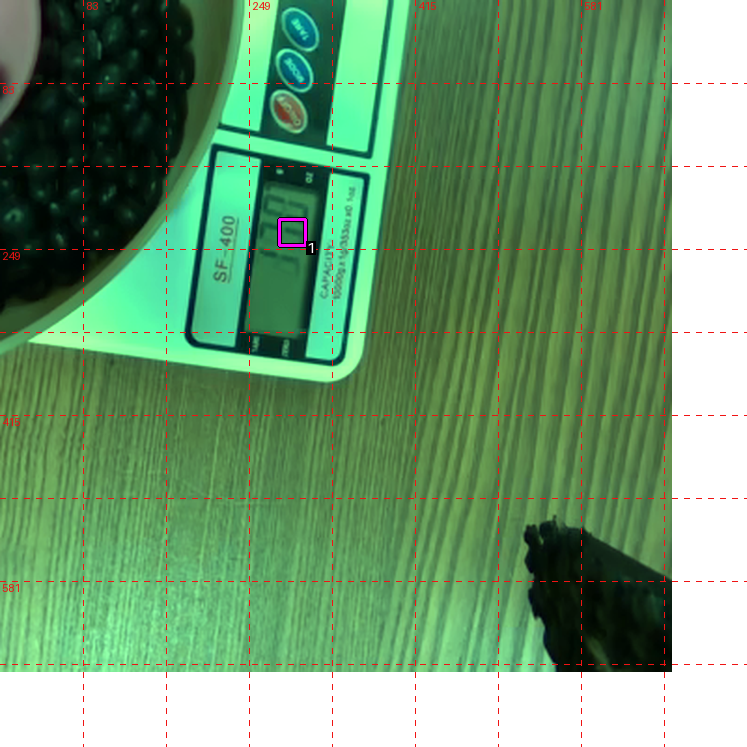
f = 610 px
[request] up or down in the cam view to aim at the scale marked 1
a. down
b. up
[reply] b. up
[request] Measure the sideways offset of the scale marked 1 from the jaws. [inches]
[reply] right 0.4 in
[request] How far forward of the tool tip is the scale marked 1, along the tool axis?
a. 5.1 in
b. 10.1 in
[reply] a. 5.1 in
